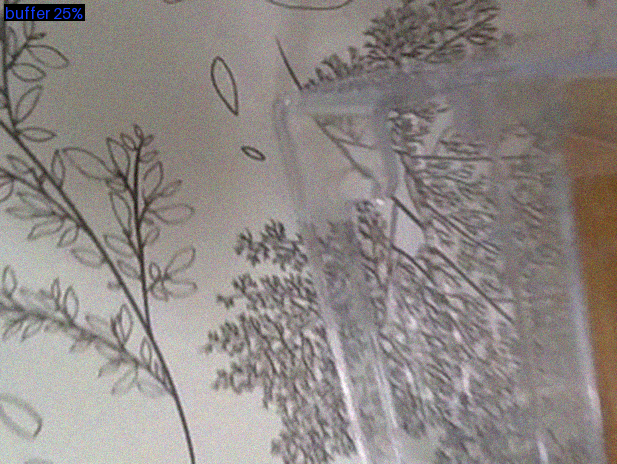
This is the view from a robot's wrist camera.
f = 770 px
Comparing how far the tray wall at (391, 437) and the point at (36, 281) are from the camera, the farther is the tray wall at (391, 437).
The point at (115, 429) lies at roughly 0.129 meters from the camera.
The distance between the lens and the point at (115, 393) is 0.128 meters.
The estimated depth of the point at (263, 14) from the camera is 0.124 meters.
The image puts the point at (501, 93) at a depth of 0.139 meters.
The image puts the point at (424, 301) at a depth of 0.142 meters.
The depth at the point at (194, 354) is 0.131 meters.
